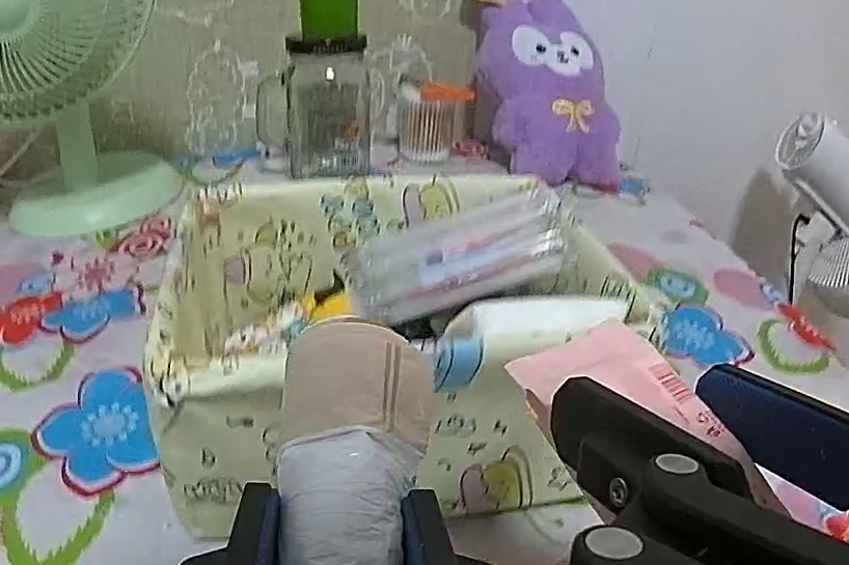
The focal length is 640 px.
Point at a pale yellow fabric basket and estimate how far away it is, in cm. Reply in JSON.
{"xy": [212, 443], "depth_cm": 21.8}
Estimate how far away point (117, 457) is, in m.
0.30
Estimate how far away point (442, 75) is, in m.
0.66
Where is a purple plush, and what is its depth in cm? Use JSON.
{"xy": [549, 90], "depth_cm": 55.2}
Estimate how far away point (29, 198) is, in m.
0.54
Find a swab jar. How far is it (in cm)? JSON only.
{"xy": [427, 121], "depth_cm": 59.8}
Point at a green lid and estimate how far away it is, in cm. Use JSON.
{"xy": [328, 11], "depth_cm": 48.7}
